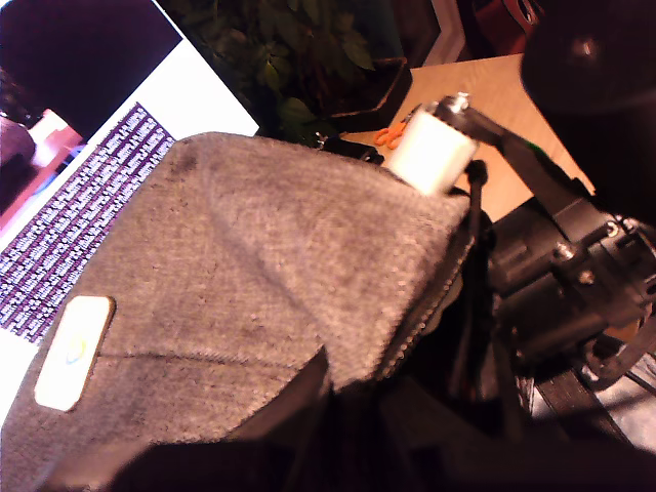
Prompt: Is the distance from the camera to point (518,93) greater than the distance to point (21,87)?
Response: yes

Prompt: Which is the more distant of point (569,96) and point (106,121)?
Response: point (106,121)

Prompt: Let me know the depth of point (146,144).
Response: roughly 53.6 centimetres

